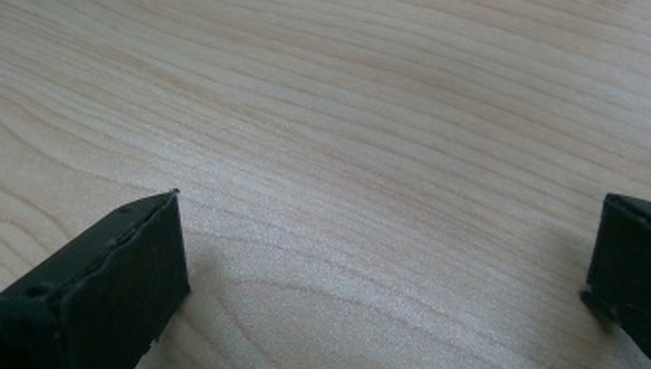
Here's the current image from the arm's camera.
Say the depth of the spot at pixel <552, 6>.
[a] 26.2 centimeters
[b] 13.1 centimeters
b
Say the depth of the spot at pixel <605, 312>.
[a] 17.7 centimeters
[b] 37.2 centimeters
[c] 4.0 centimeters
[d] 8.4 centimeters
d
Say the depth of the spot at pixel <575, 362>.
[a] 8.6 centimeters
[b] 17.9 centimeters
a
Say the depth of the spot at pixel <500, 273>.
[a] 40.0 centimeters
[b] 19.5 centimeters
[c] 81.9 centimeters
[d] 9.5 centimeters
d
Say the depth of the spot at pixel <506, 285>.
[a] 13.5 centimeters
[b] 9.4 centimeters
b
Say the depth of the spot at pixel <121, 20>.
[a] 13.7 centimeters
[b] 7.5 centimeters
a
